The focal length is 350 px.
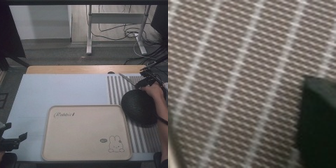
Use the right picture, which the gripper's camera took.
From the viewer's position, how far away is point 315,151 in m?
0.087

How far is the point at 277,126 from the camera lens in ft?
0.365

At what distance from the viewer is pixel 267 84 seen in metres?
0.112

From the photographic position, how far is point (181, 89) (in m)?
0.106

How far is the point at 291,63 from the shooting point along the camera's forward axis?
0.377 feet

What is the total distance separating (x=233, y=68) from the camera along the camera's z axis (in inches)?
4.36

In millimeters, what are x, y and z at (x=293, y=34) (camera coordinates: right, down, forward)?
(12, -16, 116)

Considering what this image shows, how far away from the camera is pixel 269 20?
0.115 m

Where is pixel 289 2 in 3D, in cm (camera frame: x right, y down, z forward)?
(1.1, -2.6, 11.7)

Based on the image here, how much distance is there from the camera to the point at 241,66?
0.365 feet

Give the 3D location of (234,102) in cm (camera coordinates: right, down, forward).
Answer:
(-0.6, 0.6, 10.9)

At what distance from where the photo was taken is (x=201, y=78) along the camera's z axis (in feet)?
0.354
